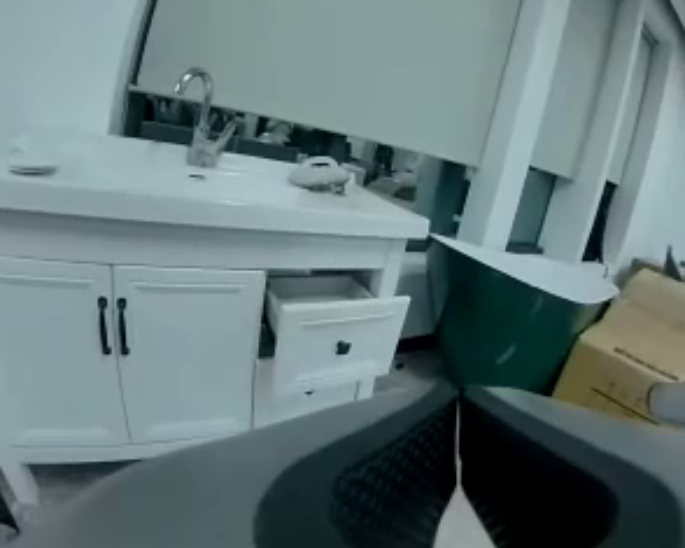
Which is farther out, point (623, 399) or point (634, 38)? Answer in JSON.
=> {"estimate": "point (634, 38)"}
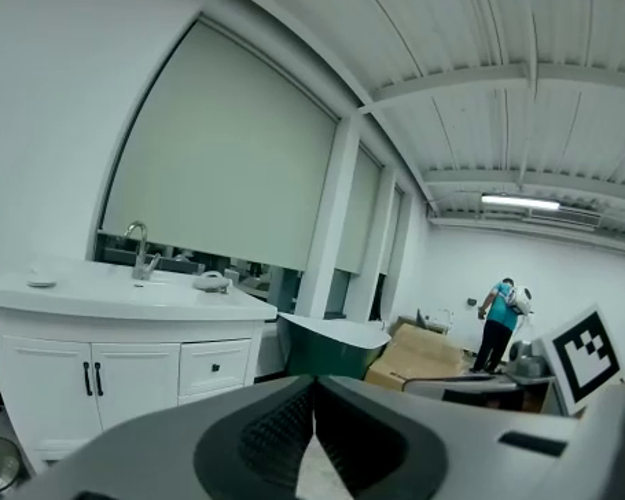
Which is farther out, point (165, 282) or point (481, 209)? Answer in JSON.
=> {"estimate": "point (481, 209)"}
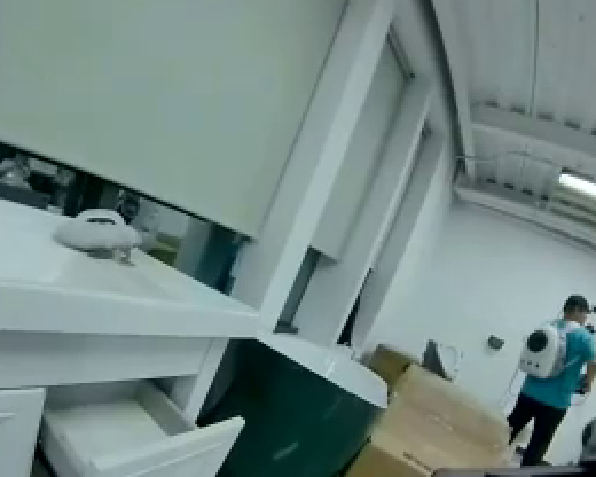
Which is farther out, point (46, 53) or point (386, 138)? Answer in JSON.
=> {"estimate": "point (386, 138)"}
